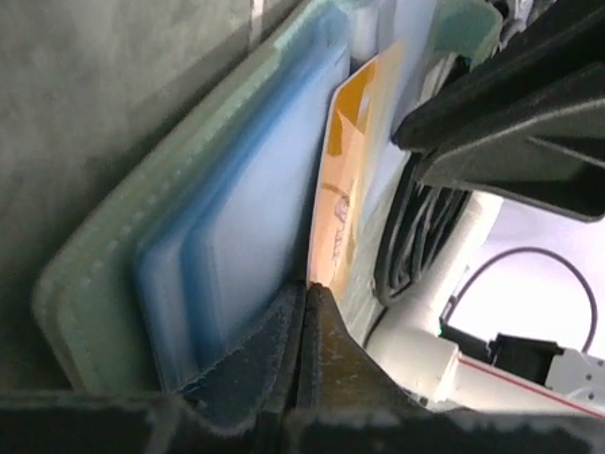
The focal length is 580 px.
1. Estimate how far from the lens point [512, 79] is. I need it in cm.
18 centimetres
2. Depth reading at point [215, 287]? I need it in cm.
10 centimetres
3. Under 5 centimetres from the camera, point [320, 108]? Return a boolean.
false
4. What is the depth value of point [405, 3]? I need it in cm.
16 centimetres
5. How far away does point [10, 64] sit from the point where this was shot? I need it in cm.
6 centimetres
